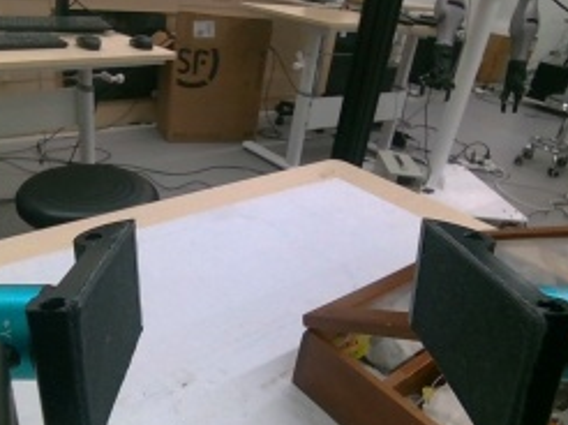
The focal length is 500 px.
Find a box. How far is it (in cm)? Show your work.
Location: (211, 84)
Edge pixels: (203, 140), (221, 16)
Size in the image = sqrt((221 - 203)**2 + (140 - 16)**2) = 125 px
Physical size ~ 62.0 cm
Distance from the camera = focal length * physical size / size in the image = 500 * 62.0 / 125 = 248.0 cm
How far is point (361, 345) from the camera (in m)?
0.350
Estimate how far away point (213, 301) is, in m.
0.447
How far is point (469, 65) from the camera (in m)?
2.038
